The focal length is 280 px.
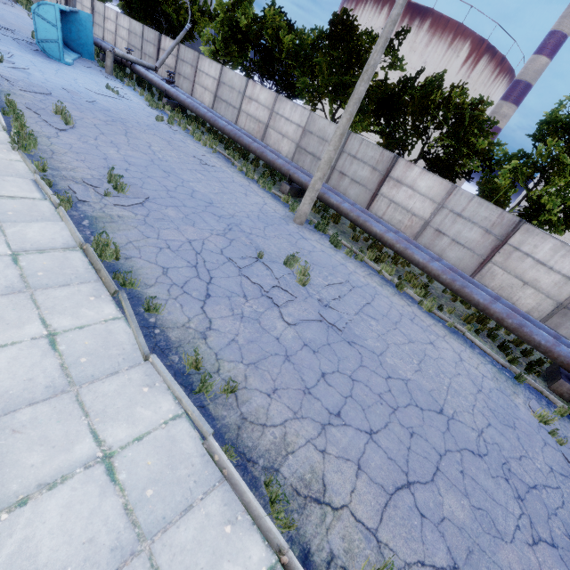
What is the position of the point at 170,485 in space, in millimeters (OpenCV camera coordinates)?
(-1308, 2296, 3258)

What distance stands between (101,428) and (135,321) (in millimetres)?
1677

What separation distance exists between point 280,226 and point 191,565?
9456 millimetres

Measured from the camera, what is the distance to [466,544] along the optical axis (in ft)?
13.4

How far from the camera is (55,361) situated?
3824 mm

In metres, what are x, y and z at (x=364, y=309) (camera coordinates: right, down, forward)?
(2.33, 0.72, 8.33)

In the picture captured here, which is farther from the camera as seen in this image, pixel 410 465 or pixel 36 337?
pixel 410 465

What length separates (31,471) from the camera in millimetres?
2883

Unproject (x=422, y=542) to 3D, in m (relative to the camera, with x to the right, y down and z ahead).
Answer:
(1.86, 3.49, 3.86)

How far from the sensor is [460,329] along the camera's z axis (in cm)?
976

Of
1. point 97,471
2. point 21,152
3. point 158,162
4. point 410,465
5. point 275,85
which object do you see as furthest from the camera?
point 275,85

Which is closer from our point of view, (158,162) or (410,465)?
(410,465)

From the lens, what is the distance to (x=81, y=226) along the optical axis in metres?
6.21

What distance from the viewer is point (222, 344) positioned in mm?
5188

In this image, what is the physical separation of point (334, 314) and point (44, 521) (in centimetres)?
604

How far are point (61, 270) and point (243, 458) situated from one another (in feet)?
14.6

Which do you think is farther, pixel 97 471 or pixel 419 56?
pixel 419 56

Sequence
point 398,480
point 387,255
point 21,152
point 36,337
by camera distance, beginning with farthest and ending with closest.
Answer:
1. point 387,255
2. point 21,152
3. point 398,480
4. point 36,337

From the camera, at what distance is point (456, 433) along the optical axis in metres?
5.79

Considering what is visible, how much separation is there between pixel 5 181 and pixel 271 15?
2171 centimetres

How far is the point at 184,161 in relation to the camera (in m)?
12.3

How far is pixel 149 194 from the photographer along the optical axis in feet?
28.3

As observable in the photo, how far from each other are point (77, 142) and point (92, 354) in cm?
899
